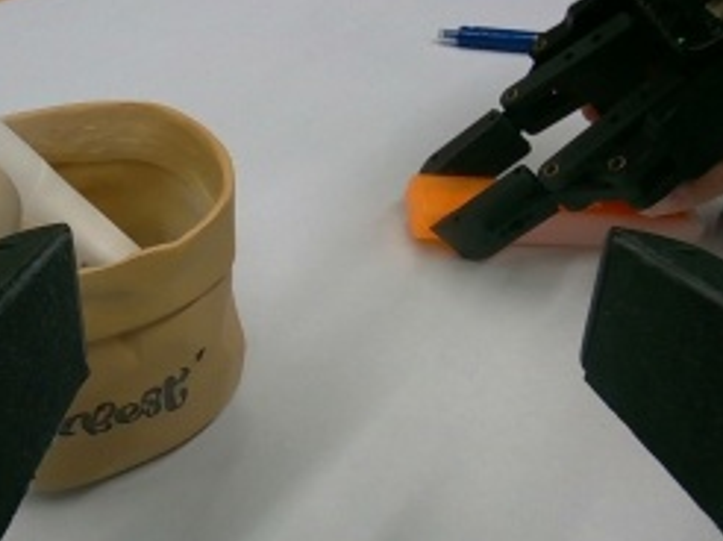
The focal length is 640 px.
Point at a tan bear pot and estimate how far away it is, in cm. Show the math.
Location: (139, 157)
Edge pixels: (116, 104), (145, 458)
Apparent span = sqrt((145 - 116)^2 + (458 - 104)^2) = 355 px
True span ≈ 9.6 cm
Depth = focal length * true span / apparent span = 640 * 9.6 / 355 = 17.3 cm
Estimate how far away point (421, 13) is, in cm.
40.6
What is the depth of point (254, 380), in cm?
20.5
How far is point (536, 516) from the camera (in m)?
0.176
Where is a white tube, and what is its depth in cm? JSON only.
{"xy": [51, 201], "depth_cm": 15.0}
